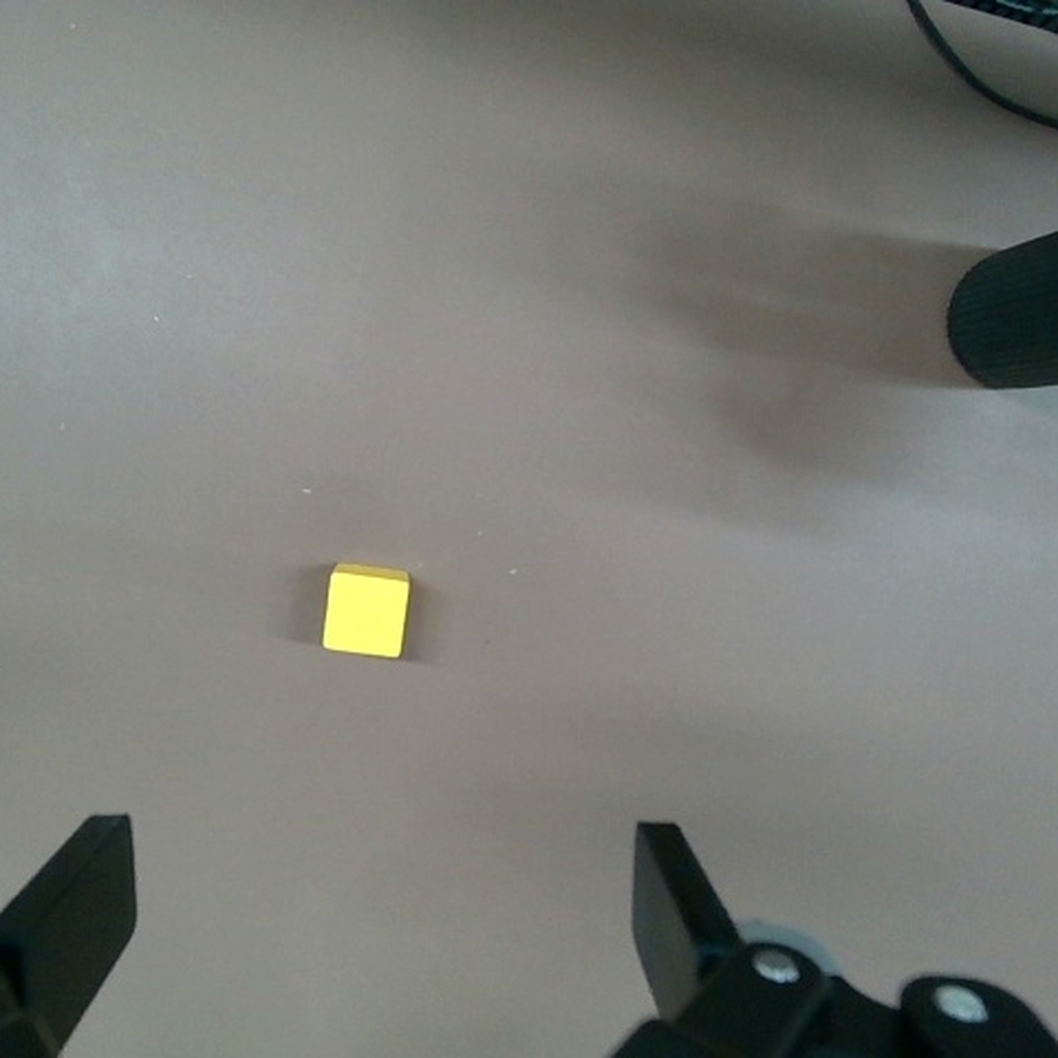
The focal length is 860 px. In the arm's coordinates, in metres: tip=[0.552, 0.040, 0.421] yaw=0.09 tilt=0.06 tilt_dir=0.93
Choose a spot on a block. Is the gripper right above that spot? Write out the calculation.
Block: pixel (366, 613)
Going straight down, the gripper lands at: (402, 584)
Error right in the picture ≈ -0.023 m
Error up in the picture ≈ -0.018 m
Picture right, in the arm's axes = (cos(yaw), sin(yaw)) = (cos(0.09), sin(0.09)) = (0.996, 0.090)
Picture up, in the arm's axes = (-sin(yaw), cos(yaw)) = (-0.090, 0.996)
Move = error right · picture right + error up · picture up = -0.023 · (0.996, 0.090) + (-0.018) · (-0.090, 0.996) = (-0.021, -0.020) m
New position = tip + move = (0.552, 0.040) + (-0.021, -0.020) = (0.531, 0.020) m
Length of the move = √((-0.021)² + (-0.020)²) = 0.029 m
Lined up (within 0.02 m)? 0.029 ≥ 0.02, so no
